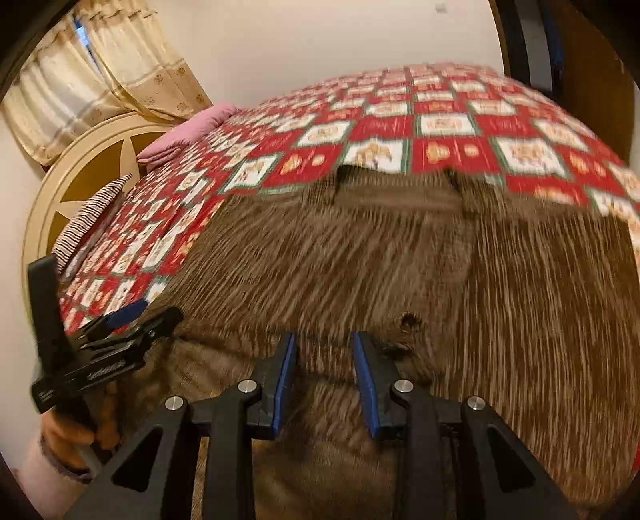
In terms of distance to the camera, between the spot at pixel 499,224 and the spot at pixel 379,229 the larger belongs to the spot at pixel 379,229.
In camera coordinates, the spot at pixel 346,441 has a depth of 0.096 m.
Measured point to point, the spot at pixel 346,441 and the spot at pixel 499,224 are 0.156 m apart.
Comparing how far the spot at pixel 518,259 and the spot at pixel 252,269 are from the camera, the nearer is the spot at pixel 518,259.
